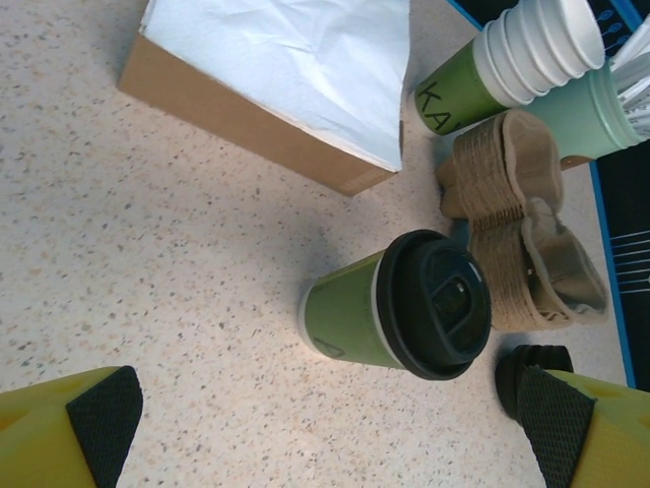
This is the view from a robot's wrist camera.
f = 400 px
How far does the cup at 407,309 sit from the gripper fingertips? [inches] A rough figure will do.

Approximately 5 in.

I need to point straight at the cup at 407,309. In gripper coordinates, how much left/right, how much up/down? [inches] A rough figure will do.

Right 2 in, down 2 in.

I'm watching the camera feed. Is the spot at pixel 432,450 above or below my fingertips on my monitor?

Below.

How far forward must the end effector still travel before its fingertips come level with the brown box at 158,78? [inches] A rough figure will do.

Approximately 8 in.

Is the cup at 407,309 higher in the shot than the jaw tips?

Yes.

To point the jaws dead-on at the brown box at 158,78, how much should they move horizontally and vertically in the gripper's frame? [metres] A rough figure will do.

Left 0.11 m, up 0.05 m.

